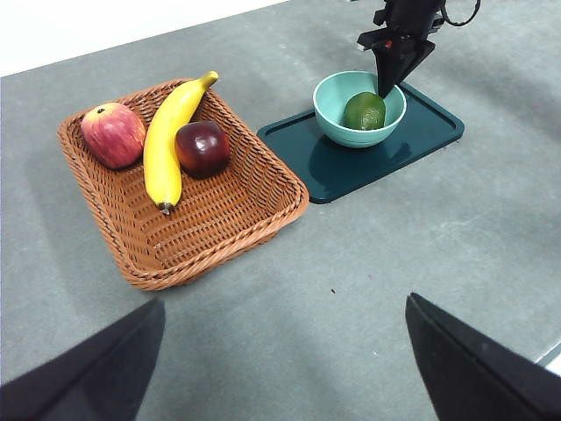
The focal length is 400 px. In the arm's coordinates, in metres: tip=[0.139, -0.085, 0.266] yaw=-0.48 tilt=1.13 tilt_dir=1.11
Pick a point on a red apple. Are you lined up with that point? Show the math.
Red apple: at (112, 133)
Going straight down, the gripper lands: below the image
Error right in the image ≈ -0.209 m
Error up in the image ≈ 0.323 m
Image right, in the arm's axes = (cos(yaw), sin(yaw)) = (cos(-0.48), sin(-0.48)) = (0.887, -0.462)
Image up, in the arm's axes = (-sin(yaw), cos(yaw)) = (0.462, 0.887)
Move = error right · image right + error up · image up = -0.209 · (0.887, -0.462) + 0.323 · (0.462, 0.887) = (-0.036, 0.383) m
New position = tip + move = (0.139, -0.085) + (-0.036, 0.383) = (0.103, 0.298) m
Distance to move = √((-0.036)² + 0.383²) = 0.385 m
Lined up (within 0.02 m)? 0.385 ≥ 0.02, so no
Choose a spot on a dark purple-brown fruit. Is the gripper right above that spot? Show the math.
Dark purple-brown fruit: at (202, 147)
Going straight down, the gripper lands: below the image
Error right in the image ≈ -0.104 m
Error up in the image ≈ 0.308 m
Image right, in the arm's axes = (cos(yaw), sin(yaw)) = (cos(-0.48), sin(-0.48)) = (0.887, -0.462)
Image up, in the arm's axes = (-sin(yaw), cos(yaw)) = (0.462, 0.887)
Move = error right · image right + error up · image up = -0.104 · (0.887, -0.462) + 0.308 · (0.462, 0.887) = (0.050, 0.321) m
New position = tip + move = (0.139, -0.085) + (0.050, 0.321) = (0.189, 0.236) m
Distance to move = √(0.050² + 0.321²) = 0.325 m
Lined up (within 0.02 m)? 0.325 ≥ 0.02, so no
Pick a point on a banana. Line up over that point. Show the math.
Banana: at (167, 132)
Going straight down, the gripper lands: below the image
Error right in the image ≈ -0.153 m
Error up in the image ≈ 0.346 m
Image right, in the arm's axes = (cos(yaw), sin(yaw)) = (cos(-0.48), sin(-0.48)) = (0.887, -0.462)
Image up, in the arm's axes = (-sin(yaw), cos(yaw)) = (0.462, 0.887)
Move = error right · image right + error up · image up = -0.153 · (0.887, -0.462) + 0.346 · (0.462, 0.887) = (0.024, 0.378) m
New position = tip + move = (0.139, -0.085) + (0.024, 0.378) = (0.163, 0.293) m
Distance to move = √(0.024² + 0.378²) = 0.379 m
Already lined up (within 0.02 m)? 0.379 ≥ 0.02, so no
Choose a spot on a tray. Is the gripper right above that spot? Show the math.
Tray: at (351, 167)
Going straight down, the gripper lands: below the image
Error right in the image ≈ 0.074 m
Error up in the image ≈ 0.338 m
Image right, in the arm's axes = (cos(yaw), sin(yaw)) = (cos(-0.48), sin(-0.48)) = (0.887, -0.462)
Image up, in the arm's axes = (-sin(yaw), cos(yaw)) = (0.462, 0.887)
Move = error right · image right + error up · image up = 0.074 · (0.887, -0.462) + 0.338 · (0.462, 0.887) = (0.222, 0.266) m
New position = tip + move = (0.139, -0.085) + (0.222, 0.266) = (0.361, 0.181) m
Distance to move = √(0.222² + 0.266²) = 0.346 m
Lined up (within 0.02 m)? 0.346 ≥ 0.02, so no
